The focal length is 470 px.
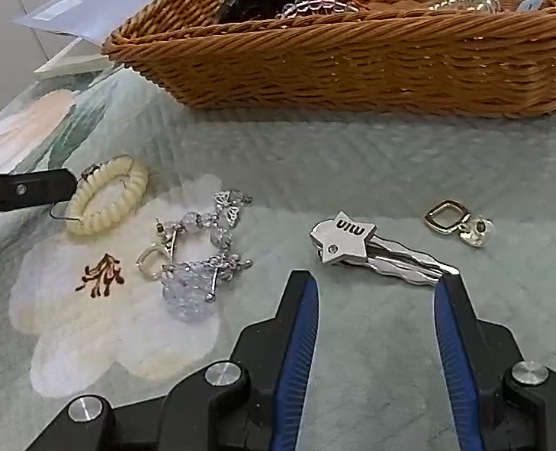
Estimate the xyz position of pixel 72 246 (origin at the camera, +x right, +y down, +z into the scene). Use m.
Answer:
(-0.111, 0.014, 0.236)

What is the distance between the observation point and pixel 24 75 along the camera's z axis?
3.658ft

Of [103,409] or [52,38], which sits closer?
[103,409]

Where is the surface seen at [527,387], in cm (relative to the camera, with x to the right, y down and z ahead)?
(4.3, 3.1, 7.2)

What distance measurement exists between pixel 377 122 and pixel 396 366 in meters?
0.13

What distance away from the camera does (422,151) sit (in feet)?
0.65

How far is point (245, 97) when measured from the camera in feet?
0.86

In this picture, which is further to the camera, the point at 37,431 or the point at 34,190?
the point at 34,190

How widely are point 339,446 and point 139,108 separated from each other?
0.28m

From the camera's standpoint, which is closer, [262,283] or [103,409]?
[103,409]

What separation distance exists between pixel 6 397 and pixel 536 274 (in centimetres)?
22.3

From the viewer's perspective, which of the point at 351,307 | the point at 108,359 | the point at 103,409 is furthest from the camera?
the point at 108,359

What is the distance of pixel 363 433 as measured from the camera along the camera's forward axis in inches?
4.86

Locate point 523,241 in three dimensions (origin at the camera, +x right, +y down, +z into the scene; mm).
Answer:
(84, 7, 146)

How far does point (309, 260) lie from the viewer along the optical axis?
178 mm

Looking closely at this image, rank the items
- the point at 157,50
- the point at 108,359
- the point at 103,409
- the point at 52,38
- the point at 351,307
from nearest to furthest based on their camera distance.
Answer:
the point at 103,409
the point at 351,307
the point at 108,359
the point at 157,50
the point at 52,38

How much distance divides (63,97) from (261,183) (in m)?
0.30

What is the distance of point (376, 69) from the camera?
0.20m

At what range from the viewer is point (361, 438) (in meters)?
0.12

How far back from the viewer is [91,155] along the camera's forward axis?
302 mm

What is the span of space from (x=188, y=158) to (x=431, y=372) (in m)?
0.18

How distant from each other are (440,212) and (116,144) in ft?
0.73

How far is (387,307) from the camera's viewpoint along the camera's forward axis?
0.15 metres
